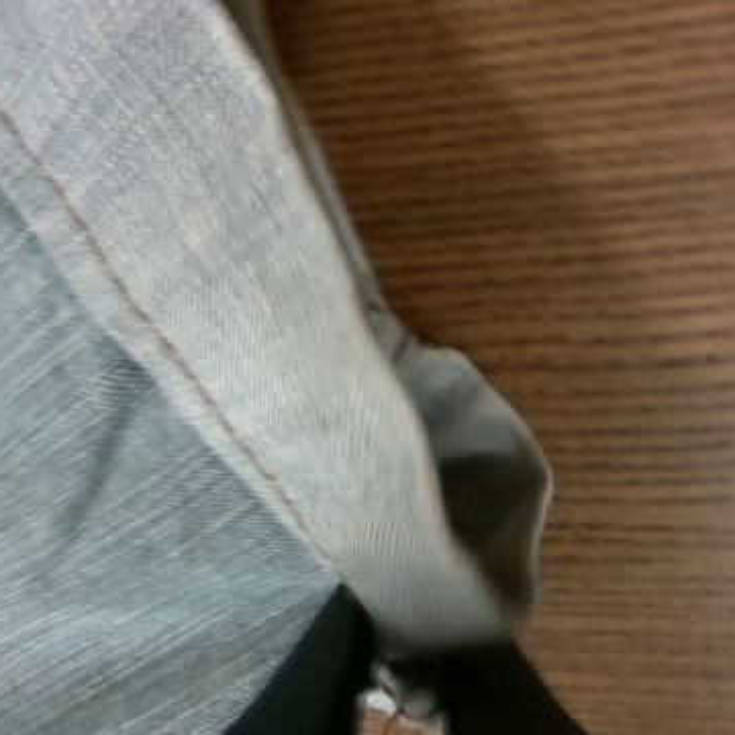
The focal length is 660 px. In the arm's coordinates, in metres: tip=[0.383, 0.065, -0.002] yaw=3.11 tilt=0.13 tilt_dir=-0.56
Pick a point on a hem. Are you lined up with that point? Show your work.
Hem: at (270, 368)
Going straight down, the gripper lands at: (412, 564)
Offset right in the image ≈ -0.020 m
Offset up in the image ≈ 0.031 m
Image right, in the arm's axes = (cos(yaw), sin(yaw)) = (cos(3.11), sin(3.11)) = (-1.000, 0.032)
Image up, in the arm's axes = (-sin(yaw), cos(yaw)) = (-0.032, -1.000)
Move = offset right × image right + offset up × image up = -0.020 × (-1.000, 0.032) + 0.031 × (-0.032, -1.000) = (0.019, -0.032) m
Target = tip + move = (0.383, 0.065) + (0.019, -0.032) = (0.402, 0.033) m
Distance to move = √(0.019² + (-0.032)²) = 0.037 m
Lined up (within 0.02 m)? 0.037 ≥ 0.02, so no
